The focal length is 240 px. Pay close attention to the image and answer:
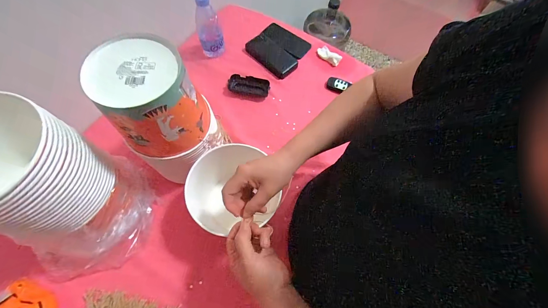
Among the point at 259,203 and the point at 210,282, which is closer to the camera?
the point at 259,203

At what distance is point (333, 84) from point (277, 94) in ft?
0.520

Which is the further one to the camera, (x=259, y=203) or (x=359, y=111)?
(x=359, y=111)

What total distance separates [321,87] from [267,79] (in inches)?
6.20

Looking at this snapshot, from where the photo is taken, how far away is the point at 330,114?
398 mm

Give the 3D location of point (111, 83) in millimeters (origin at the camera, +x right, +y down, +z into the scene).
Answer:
(-219, -95, 321)

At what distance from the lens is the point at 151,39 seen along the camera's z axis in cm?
35.7

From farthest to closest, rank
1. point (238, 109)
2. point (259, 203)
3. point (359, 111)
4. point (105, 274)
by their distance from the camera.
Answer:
point (238, 109)
point (105, 274)
point (359, 111)
point (259, 203)

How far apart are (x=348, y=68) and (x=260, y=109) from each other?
30.2 centimetres

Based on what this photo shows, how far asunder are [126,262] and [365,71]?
2.537 ft

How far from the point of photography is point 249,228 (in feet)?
1.097

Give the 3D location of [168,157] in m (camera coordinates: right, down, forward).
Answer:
(-0.187, 0.006, 0.420)

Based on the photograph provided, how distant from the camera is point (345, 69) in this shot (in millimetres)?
710

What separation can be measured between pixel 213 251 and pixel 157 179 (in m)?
0.201

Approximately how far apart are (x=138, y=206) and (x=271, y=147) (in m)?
0.316

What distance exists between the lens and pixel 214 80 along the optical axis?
2.154ft

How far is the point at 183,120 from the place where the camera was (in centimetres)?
36.9

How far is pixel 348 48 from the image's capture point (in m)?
1.708

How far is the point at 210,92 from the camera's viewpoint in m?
0.635

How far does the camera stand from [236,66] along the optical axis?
0.682 meters

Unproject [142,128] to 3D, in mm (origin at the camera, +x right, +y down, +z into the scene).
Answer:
(-191, -37, 344)

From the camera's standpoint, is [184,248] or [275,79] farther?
[275,79]

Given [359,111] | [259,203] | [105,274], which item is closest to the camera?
[259,203]
